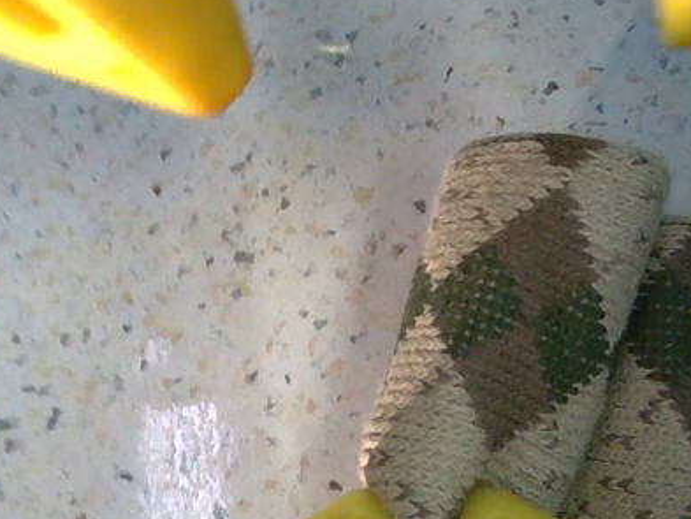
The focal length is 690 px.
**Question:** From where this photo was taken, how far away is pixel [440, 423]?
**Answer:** 8.6 cm

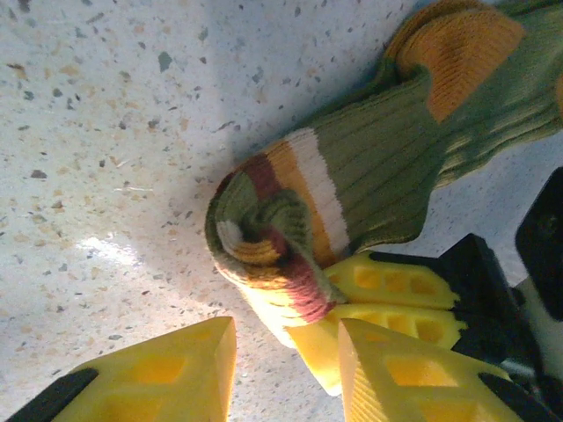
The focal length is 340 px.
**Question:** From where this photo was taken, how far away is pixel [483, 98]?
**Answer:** 16.2 cm

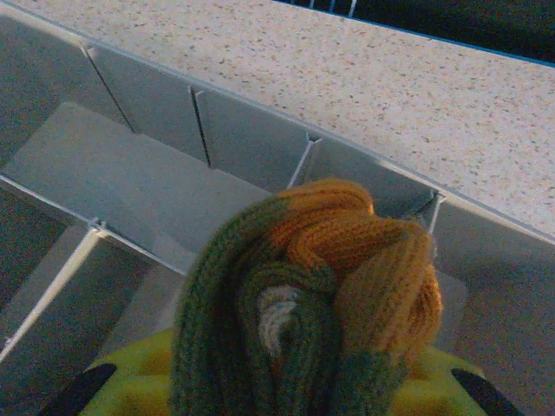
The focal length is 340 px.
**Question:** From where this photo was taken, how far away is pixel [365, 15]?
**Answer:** 30.7 cm

